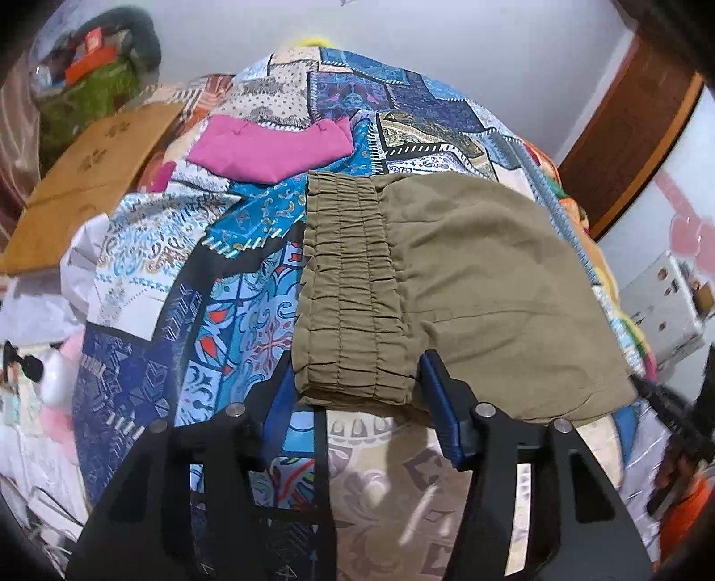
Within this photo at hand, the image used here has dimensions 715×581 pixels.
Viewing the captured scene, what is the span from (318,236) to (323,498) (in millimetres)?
139

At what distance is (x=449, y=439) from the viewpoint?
2.88 inches

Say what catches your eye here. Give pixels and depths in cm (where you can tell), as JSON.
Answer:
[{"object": "olive-khaki pants", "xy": [455, 286], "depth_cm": 15.1}, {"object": "folded magenta garment", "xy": [272, 149], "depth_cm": 35.3}, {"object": "wooden board", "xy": [90, 178]}, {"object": "patchwork bedspread", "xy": [233, 313], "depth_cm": 21.5}]

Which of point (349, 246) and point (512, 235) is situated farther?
point (512, 235)

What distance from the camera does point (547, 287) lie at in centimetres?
17.2

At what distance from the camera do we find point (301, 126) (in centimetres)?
45.5

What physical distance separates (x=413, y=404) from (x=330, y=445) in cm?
4.4

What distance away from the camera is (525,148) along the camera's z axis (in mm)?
509

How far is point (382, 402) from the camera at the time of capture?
11.5 centimetres

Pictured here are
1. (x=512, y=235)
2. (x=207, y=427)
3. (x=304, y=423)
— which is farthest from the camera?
(x=512, y=235)

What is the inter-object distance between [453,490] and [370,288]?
0.355 ft

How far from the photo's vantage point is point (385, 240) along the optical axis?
162 millimetres

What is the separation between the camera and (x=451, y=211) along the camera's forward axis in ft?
0.634

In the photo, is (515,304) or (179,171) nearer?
(515,304)

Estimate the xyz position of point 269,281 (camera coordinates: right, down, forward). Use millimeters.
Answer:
(-67, -5, 199)

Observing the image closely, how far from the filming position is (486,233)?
0.184 metres

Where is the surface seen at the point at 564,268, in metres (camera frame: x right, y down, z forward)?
(0.194, -0.018, 0.206)

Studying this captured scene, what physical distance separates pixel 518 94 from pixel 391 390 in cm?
207.8
